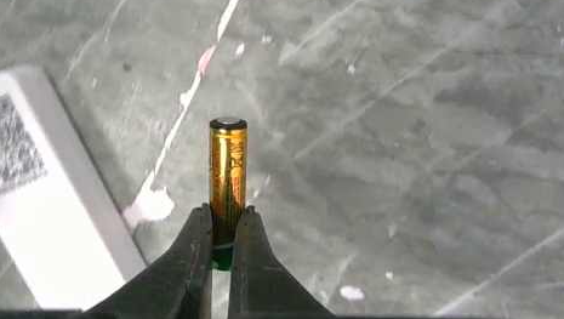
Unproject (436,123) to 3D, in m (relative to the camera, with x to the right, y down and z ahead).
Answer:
(0.050, -0.012, 0.175)

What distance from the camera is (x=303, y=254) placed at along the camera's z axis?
193mm

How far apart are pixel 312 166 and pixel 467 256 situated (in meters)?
0.06

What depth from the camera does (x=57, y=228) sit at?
0.562ft

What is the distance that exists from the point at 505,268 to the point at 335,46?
0.323 feet

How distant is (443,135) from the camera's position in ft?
0.58

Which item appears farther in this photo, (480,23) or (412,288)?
(412,288)

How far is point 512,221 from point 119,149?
0.14m

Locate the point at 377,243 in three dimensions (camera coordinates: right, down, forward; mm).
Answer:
(34, 30, 189)

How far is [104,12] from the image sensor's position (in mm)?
170

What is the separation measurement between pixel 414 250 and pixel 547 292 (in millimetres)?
49

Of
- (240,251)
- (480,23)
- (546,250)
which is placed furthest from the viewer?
(546,250)

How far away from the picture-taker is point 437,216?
0.18 meters

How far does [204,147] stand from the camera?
182mm

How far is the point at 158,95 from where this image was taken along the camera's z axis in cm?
17.7

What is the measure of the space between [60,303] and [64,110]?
68 millimetres

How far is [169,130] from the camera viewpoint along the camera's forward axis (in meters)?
0.18

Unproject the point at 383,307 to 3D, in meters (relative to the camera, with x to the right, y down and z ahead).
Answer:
(0.037, 0.055, 0.197)

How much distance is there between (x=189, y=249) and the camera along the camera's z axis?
0.11 metres

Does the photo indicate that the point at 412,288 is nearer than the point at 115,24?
No

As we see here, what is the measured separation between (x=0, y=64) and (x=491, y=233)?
0.592 feet

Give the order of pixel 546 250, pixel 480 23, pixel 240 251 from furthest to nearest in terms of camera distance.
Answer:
pixel 546 250 > pixel 480 23 > pixel 240 251

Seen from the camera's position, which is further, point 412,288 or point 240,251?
point 412,288
